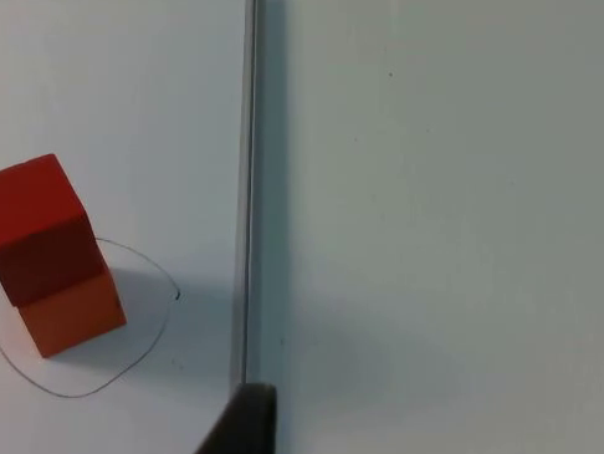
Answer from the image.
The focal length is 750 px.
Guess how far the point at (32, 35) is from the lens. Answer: 64.8 cm
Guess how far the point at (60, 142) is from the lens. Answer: 55.7 cm
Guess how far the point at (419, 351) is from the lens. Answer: 43.4 cm
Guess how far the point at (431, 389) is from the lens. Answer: 41.8 cm
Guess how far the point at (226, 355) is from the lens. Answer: 43.4 cm
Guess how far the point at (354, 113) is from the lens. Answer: 57.2 cm
